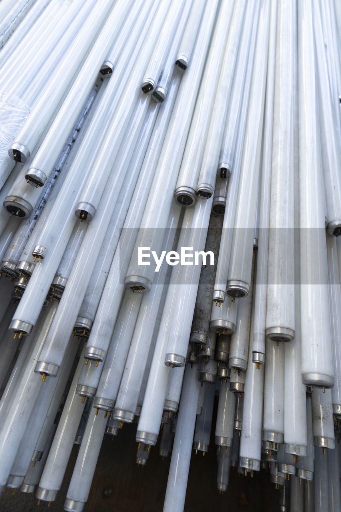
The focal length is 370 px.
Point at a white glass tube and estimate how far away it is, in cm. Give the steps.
Pixel: (251, 411)
Endpoints: (251, 473), (254, 278)
Size in pixels = √((254 − 251)² + (473 − 278)²) = 195 px
Real size ≈ 26.0 cm
Distance from the camera = focal length × real size ÷ size in pixels = 370 × 26.0 ÷ 195 = 49.3 cm
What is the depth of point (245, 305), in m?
0.549
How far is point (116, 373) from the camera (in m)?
0.492
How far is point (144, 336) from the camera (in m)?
0.512
